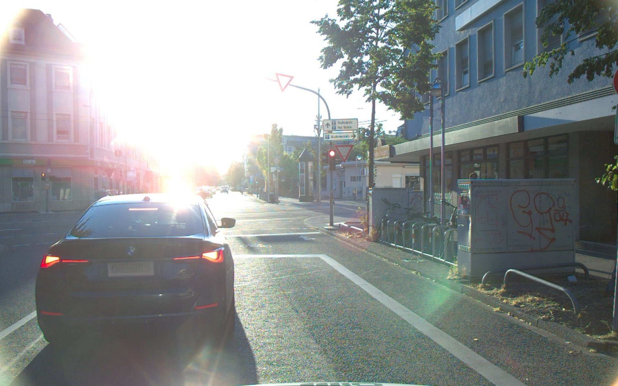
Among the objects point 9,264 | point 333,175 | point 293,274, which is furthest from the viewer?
point 333,175

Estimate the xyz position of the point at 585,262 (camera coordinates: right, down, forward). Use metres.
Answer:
(5.32, 1.36, 10.16)

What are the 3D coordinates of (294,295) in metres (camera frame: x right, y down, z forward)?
(-0.29, 1.47, 7.58)

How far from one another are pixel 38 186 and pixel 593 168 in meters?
37.5

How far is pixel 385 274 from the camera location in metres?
9.68

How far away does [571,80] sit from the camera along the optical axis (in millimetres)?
7541

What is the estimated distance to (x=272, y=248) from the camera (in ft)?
44.9

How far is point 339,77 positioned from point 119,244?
12999 millimetres

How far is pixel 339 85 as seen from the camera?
52.6 feet

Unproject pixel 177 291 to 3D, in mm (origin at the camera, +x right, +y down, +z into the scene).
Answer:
(-1193, 848, 4531)

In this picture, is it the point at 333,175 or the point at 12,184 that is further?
the point at 333,175

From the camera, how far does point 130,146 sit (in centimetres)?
5752

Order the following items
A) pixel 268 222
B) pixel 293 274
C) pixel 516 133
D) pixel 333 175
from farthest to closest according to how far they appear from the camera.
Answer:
1. pixel 333 175
2. pixel 268 222
3. pixel 516 133
4. pixel 293 274

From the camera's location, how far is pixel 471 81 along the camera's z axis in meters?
19.3

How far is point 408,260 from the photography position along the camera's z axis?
11.1m

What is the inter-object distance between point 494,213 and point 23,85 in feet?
128

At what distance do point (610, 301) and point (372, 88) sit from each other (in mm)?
10843

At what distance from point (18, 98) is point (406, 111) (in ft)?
105

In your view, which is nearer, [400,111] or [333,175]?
[400,111]

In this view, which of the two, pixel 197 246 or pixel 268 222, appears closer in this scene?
pixel 197 246

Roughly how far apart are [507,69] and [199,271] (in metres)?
14.8

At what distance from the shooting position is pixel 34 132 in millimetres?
38544

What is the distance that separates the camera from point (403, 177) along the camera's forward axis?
5903cm
